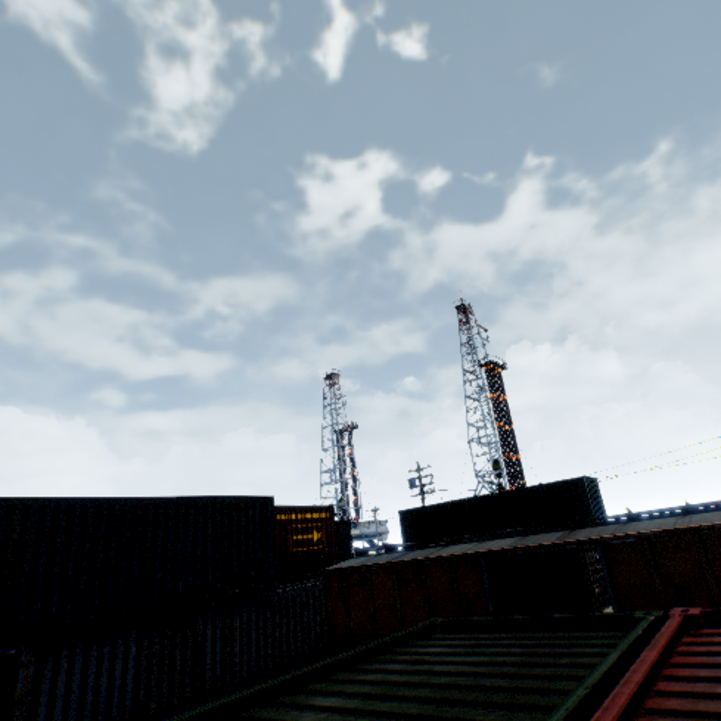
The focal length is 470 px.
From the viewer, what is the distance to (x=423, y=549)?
12805mm

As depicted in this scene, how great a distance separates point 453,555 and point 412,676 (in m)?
7.81

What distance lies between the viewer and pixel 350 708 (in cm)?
321

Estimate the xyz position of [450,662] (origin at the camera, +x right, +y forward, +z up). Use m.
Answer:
(0.80, 4.00, -2.66)

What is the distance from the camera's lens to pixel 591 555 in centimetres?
2142

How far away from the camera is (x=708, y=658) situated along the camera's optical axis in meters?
3.00

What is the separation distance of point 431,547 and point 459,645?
28.2 ft

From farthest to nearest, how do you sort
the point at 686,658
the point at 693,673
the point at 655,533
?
the point at 655,533 > the point at 686,658 > the point at 693,673

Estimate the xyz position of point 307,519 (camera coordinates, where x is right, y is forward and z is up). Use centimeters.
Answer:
(-218, 2080, -723)

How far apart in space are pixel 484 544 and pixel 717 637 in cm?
821

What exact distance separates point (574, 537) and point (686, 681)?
7537 millimetres

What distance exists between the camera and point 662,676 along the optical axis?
284 cm

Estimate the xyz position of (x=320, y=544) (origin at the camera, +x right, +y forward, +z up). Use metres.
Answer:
(-1.62, 20.88, -8.38)

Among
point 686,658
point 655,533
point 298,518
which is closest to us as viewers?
point 686,658

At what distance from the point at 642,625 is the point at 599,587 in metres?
20.9

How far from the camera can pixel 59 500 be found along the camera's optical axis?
12017 millimetres

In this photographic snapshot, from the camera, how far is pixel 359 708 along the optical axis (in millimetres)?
3170

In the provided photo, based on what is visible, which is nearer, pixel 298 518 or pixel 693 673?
pixel 693 673

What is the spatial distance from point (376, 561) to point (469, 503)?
16650mm

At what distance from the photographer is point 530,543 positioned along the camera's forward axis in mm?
10072

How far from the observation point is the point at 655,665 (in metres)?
2.83

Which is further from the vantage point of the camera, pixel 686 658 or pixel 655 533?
pixel 655 533
